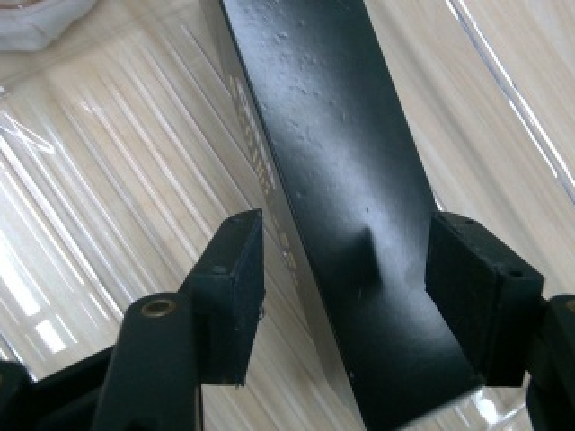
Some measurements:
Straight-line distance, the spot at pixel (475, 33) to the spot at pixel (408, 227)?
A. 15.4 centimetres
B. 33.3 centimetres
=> A. 15.4 centimetres
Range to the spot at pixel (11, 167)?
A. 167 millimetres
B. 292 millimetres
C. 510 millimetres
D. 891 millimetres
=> A. 167 millimetres
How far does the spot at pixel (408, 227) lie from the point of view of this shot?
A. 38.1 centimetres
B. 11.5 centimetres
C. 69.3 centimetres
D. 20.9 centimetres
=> B. 11.5 centimetres
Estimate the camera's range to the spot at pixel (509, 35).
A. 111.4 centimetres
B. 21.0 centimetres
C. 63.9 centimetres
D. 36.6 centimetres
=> B. 21.0 centimetres
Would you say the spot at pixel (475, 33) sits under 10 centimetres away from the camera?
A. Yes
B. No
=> B. No
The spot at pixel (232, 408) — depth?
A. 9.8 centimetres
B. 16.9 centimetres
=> B. 16.9 centimetres
